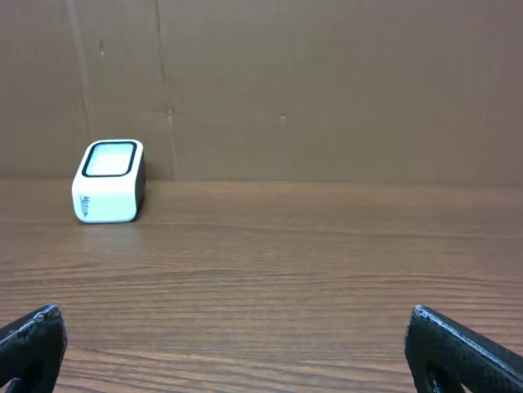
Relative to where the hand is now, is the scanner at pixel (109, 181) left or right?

left

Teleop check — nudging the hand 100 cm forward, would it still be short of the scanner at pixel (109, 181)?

No

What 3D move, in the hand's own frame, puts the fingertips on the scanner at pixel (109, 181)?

Left 17.6 cm / down 11.7 cm / forward 38.5 cm

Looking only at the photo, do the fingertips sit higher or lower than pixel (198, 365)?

Higher

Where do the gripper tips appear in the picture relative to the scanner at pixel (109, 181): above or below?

Below

